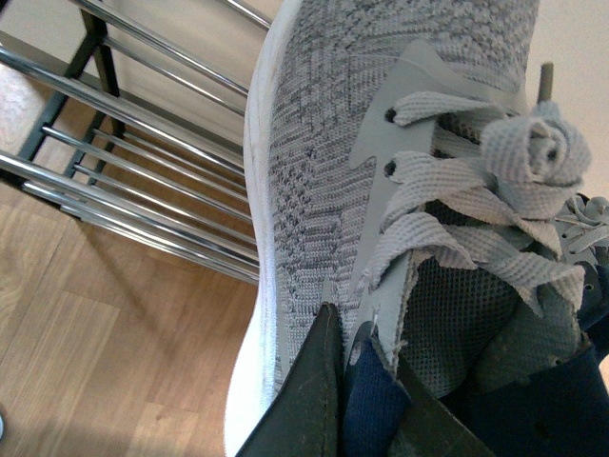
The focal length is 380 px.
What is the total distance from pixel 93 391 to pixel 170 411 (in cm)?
14.1

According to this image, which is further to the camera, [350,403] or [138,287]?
[138,287]

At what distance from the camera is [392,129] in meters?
0.092

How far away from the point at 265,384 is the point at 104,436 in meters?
0.728

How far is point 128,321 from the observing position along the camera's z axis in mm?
695

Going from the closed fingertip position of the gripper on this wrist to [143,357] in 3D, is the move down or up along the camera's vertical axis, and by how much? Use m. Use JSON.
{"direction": "down", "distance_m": 0.208}

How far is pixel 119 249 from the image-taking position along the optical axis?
2.290ft

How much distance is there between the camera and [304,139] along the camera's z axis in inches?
4.39

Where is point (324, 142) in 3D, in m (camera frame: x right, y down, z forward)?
(0.006, -0.026, 0.107)

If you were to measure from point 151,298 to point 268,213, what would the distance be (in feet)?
2.194

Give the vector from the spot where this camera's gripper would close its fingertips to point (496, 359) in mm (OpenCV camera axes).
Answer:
(52, 18, 17)

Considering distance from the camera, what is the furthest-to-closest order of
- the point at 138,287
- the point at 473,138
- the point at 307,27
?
the point at 138,287 > the point at 307,27 > the point at 473,138

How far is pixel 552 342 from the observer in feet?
0.337

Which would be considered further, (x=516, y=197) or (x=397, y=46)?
(x=397, y=46)

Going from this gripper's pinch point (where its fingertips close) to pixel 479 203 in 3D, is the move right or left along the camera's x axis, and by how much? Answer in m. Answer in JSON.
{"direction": "right", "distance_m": 0.028}

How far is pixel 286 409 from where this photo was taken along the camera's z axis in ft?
0.205

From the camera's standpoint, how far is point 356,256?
0.088 meters

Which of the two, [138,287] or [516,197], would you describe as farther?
[138,287]

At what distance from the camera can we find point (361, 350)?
7.1 cm

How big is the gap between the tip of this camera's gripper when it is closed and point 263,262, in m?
0.031

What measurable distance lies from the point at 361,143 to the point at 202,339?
71.9 cm

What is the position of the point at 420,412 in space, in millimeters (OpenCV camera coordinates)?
(19, 29, 61)

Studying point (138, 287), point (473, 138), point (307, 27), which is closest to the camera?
point (473, 138)

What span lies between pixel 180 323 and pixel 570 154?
743 millimetres

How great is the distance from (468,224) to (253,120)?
3.16 inches

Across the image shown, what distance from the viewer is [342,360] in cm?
7.4

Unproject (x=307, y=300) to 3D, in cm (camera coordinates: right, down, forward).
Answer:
(0.1, 1.8, 10.4)
